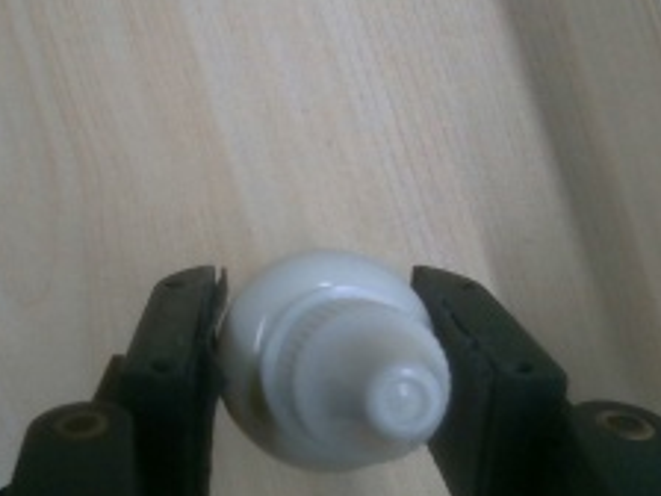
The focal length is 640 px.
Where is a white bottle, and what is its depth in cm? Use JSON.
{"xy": [334, 361], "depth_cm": 7.7}
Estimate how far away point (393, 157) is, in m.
0.139
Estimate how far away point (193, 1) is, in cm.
13.6
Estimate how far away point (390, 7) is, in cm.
13.9
